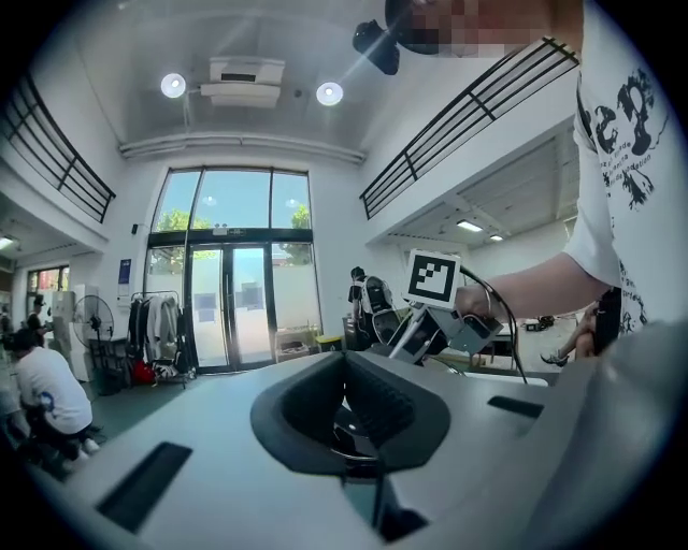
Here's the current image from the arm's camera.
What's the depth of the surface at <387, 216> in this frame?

3745 mm.

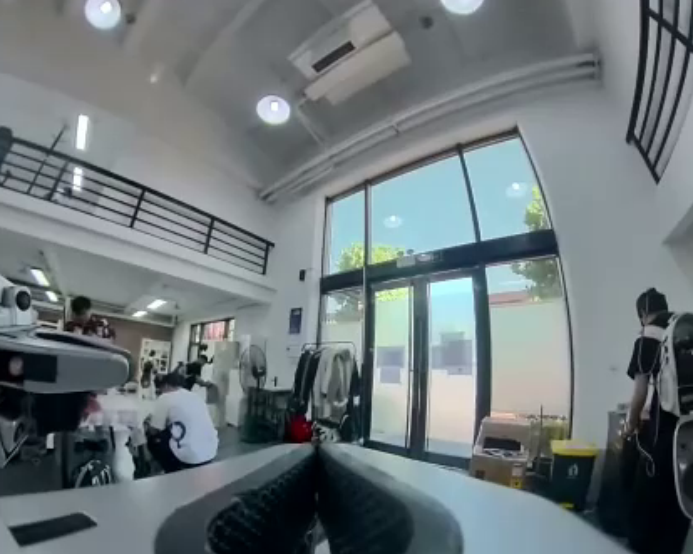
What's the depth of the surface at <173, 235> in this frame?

4516 mm.

